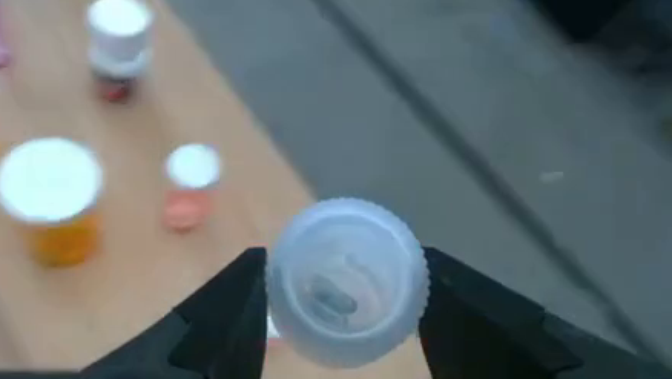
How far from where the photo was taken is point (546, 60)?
2257 mm

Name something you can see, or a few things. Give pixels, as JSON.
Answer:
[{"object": "small clear medicine bottle", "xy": [349, 281]}]

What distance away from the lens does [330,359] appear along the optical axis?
0.322 feet

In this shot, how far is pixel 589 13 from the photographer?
2.27 m

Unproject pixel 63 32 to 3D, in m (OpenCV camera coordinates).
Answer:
(-0.194, -0.112, 0.341)

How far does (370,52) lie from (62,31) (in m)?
1.61

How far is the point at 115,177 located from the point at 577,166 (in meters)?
1.94

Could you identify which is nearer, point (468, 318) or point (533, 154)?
point (468, 318)

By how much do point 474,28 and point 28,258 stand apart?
86.34 inches

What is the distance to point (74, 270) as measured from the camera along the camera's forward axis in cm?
26.4

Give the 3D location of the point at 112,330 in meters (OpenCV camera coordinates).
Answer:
(-0.120, 0.076, 0.257)

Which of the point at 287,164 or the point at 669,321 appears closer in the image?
the point at 287,164

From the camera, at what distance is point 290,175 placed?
34.8cm

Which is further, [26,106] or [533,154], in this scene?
[533,154]

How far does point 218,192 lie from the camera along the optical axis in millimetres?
322

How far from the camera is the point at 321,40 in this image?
181.2 centimetres

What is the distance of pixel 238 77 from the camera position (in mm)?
1584

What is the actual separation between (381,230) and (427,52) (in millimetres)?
1988
